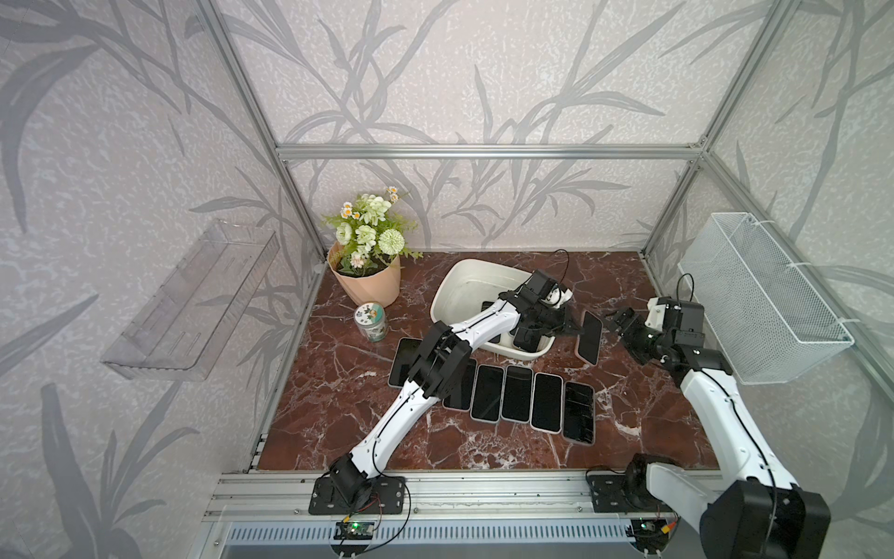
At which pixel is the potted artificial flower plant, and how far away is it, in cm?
(365, 260), 95.1 cm
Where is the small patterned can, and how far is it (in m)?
(370, 318), 0.949 m
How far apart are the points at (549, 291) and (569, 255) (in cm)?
42.8
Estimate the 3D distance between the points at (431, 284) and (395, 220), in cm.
28.5
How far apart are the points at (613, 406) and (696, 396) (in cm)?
37.5
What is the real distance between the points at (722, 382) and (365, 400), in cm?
76.8
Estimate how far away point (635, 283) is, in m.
1.14
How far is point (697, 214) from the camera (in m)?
1.02
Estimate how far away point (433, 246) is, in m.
1.26
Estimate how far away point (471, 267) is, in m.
1.08
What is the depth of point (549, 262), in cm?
120.3
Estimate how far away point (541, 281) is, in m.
0.84
